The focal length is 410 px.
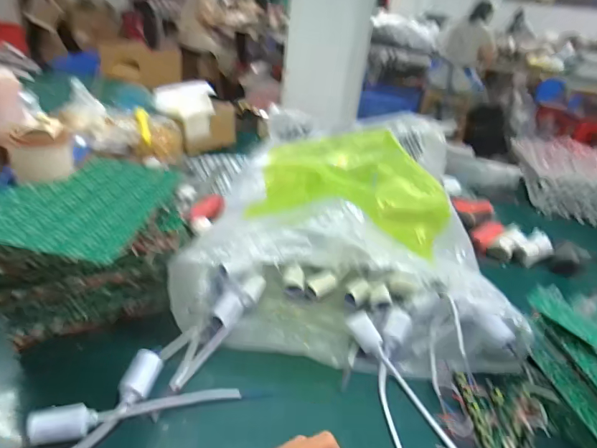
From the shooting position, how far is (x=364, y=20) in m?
2.271

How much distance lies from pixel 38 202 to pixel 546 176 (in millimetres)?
1014

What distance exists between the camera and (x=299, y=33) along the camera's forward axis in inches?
88.56

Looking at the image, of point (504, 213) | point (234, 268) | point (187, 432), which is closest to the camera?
point (187, 432)

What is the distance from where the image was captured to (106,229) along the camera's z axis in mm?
381

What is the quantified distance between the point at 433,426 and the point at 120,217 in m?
0.381

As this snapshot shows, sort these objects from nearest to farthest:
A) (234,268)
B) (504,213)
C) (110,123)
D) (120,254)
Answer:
(120,254) → (234,268) → (110,123) → (504,213)

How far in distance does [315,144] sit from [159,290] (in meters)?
0.373

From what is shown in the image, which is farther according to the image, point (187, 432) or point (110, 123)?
point (110, 123)

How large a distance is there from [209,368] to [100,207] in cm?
21.0

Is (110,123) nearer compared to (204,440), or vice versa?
(204,440)

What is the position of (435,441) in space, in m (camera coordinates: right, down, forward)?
(0.136, 0.217, 0.406)

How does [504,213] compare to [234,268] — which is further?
[504,213]

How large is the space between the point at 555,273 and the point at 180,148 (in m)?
0.777

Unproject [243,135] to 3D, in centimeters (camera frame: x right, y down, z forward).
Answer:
(-15.1, -24.2, 110.7)

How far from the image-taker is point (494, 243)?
737 mm

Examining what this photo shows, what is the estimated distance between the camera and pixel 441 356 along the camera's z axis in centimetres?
49.7

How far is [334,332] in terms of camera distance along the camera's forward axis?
0.523m

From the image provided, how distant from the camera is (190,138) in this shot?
92.9 centimetres

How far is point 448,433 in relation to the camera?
0.410m

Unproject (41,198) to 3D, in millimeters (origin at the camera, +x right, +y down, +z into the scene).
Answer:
(-265, -26, 416)

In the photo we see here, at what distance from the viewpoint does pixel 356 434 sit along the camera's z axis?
16.23 inches

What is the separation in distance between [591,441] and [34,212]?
0.591 metres
